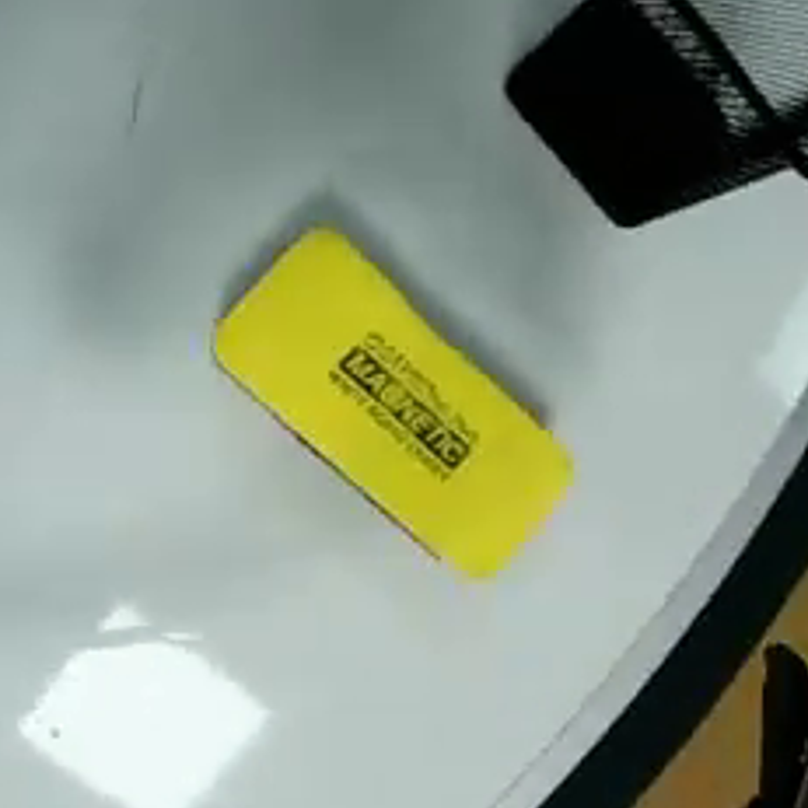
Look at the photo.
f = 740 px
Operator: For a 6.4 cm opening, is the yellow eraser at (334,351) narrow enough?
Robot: Yes.
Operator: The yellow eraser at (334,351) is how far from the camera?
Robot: It's roughly 20.3 cm from the lens.
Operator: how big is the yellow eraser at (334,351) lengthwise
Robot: 10.7 cm, roughly.
